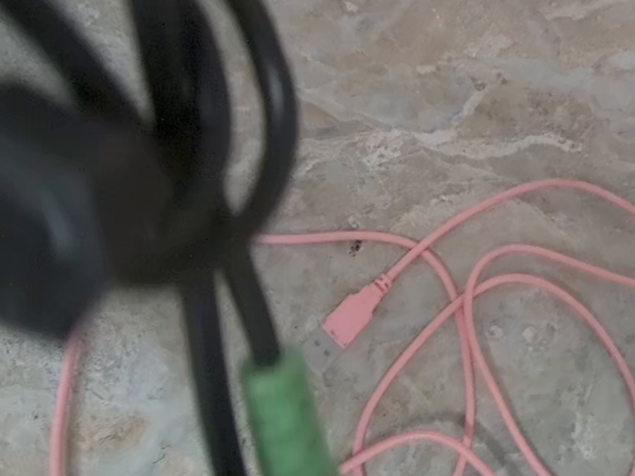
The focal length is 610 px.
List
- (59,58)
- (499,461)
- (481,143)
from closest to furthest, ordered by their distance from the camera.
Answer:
(59,58), (499,461), (481,143)

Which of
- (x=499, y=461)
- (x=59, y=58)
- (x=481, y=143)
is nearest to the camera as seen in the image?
(x=59, y=58)

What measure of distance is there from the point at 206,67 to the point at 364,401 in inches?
9.35

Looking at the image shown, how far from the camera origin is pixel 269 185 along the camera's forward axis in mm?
86

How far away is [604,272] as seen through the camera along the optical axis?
0.954 ft

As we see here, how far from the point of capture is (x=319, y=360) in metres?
0.29

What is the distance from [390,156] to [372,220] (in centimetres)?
3.3

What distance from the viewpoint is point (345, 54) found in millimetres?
337

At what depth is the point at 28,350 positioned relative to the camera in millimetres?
305

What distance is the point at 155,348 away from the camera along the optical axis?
0.990 feet

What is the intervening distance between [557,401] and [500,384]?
0.095 feet

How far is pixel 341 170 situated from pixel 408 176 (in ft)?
0.11

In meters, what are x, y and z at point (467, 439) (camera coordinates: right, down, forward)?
(0.069, 0.084, 0.279)

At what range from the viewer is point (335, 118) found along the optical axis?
12.86 inches

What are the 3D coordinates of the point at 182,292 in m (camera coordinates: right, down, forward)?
(-0.014, 0.005, 0.080)

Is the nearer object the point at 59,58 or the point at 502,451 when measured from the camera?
the point at 59,58

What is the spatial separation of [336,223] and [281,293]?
0.04m

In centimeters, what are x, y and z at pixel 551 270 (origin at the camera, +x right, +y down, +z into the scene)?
(11.9, 1.8, 30.0)

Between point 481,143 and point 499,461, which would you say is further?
point 481,143

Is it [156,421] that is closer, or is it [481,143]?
[156,421]

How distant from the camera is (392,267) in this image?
0.30m

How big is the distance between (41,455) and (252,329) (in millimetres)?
240

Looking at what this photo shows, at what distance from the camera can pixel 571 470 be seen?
277mm
